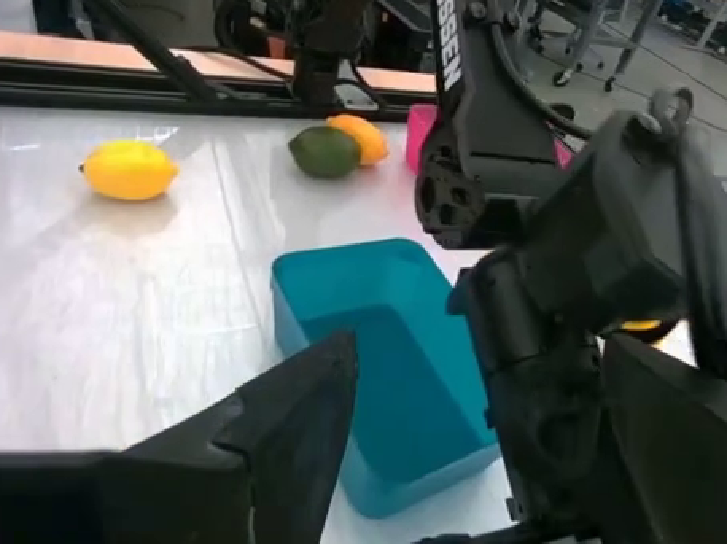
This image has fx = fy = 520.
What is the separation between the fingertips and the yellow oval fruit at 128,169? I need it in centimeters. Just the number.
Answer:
44.0
